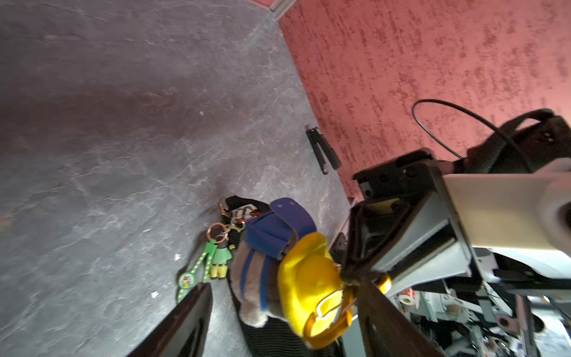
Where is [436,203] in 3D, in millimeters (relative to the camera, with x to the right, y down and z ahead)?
(99, 16, 129)

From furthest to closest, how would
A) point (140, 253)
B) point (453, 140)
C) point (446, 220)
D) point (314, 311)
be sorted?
point (453, 140) → point (140, 253) → point (446, 220) → point (314, 311)

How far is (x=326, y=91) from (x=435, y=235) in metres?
0.699

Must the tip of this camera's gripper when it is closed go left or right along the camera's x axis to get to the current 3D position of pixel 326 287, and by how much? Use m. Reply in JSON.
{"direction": "right", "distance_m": 0.024}

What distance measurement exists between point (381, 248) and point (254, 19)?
68.4 centimetres

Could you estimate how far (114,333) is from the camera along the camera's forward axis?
0.749 ft

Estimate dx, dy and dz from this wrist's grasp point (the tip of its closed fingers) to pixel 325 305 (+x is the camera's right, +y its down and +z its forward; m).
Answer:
(0.023, 0.016, 0.016)

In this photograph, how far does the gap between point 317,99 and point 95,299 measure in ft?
2.516

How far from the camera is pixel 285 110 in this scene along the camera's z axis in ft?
1.959

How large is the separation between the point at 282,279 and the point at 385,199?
0.324 feet

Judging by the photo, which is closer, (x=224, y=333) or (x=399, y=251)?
(x=399, y=251)

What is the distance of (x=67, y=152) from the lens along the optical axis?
0.772 ft

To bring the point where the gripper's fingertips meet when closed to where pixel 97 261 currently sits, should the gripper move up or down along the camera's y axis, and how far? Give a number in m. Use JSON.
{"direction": "down", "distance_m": 0.041}

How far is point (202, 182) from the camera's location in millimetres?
352

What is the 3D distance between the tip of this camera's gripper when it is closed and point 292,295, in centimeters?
1.5

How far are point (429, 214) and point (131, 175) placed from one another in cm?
33.8

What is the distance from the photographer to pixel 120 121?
11.12 inches

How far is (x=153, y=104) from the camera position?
321mm

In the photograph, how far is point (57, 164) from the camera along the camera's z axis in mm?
227

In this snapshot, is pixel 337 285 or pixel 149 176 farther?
pixel 149 176

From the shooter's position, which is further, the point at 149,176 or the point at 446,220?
the point at 149,176

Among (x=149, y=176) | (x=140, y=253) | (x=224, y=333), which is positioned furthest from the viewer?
(x=224, y=333)

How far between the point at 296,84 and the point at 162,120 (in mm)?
486

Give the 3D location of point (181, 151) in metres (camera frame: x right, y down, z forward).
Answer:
(-0.171, -0.039, 0.337)

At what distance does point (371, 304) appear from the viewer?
0.079 m

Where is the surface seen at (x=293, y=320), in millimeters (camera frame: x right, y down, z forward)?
(5, 70, 104)

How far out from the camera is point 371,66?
2.115 ft
